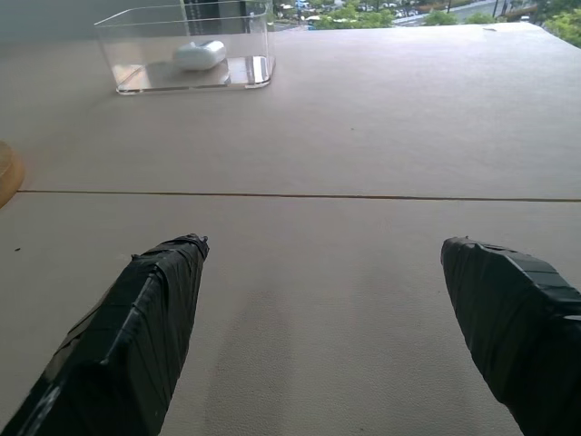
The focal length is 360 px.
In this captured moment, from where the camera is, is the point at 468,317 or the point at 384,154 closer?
the point at 468,317

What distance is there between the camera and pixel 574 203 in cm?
18.3

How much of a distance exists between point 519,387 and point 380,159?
0.577ft

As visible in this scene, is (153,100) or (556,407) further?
(153,100)

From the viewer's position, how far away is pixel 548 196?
0.607 feet

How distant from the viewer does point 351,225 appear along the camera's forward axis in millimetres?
181

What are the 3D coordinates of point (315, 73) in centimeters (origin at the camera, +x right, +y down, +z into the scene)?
(3.4, -15.9, 38.9)

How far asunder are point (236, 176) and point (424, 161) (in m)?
0.118

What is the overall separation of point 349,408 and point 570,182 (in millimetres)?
179

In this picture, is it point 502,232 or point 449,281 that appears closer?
point 449,281

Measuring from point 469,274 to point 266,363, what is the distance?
7.7 centimetres

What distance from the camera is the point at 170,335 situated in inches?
2.83

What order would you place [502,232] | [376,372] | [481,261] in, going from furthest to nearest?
[502,232], [376,372], [481,261]

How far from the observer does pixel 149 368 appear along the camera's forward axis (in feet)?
0.206

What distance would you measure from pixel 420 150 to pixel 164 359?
0.213 meters

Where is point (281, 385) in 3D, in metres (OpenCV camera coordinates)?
(-0.001, 0.057, 0.121)

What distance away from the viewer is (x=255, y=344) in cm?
13.3

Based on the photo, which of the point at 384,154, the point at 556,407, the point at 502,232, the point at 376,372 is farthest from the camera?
the point at 384,154

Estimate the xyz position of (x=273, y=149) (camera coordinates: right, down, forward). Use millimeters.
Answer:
(-8, -48, 248)

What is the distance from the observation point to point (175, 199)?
0.207 meters

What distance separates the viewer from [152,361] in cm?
6.4

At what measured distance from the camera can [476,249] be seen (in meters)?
0.083

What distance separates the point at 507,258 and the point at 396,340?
6.8 cm
